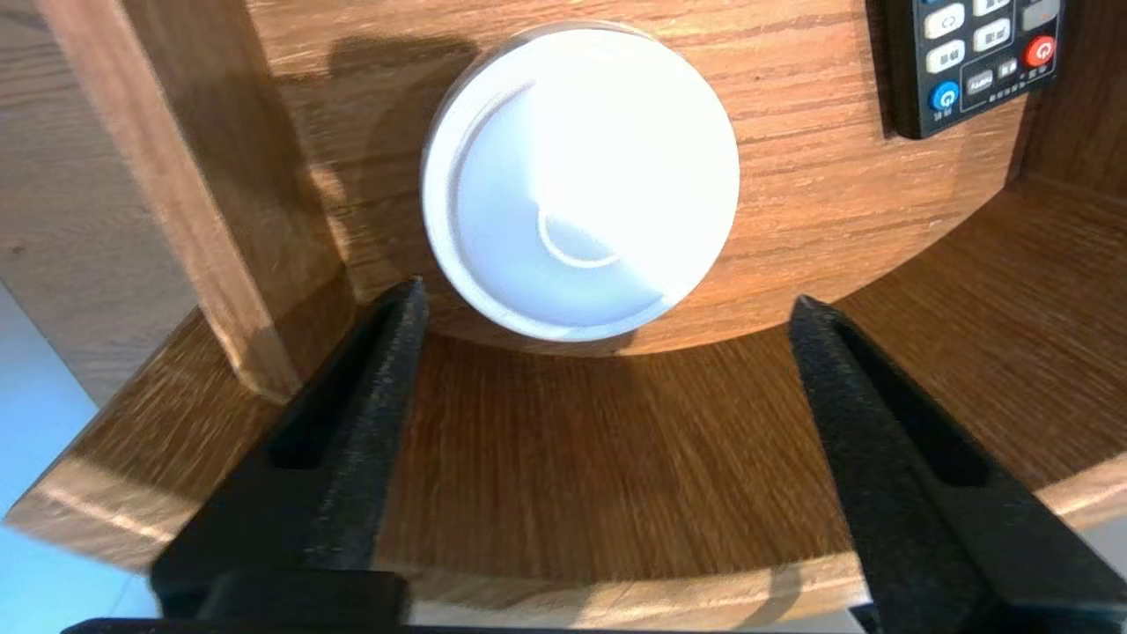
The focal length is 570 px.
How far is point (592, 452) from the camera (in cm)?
18.3
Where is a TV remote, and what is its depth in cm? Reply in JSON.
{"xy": [968, 62], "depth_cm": 17.7}
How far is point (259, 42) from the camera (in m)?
0.165
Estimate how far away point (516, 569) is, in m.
0.141
